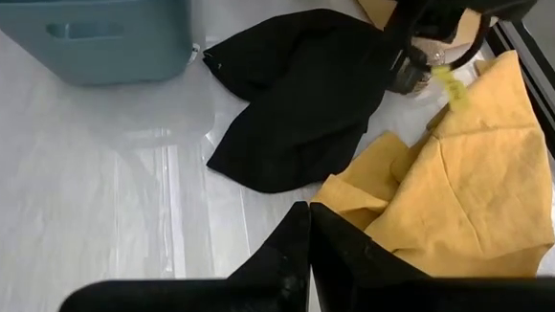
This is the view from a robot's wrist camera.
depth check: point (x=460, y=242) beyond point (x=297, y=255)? Yes.
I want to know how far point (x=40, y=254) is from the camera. Approx. 27.5 centimeters.
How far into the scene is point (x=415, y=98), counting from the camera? Approx. 38.3 centimeters.
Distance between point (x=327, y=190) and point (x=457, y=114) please Approx. 17.7 centimeters.
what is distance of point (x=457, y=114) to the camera Approx. 33.0 centimeters.
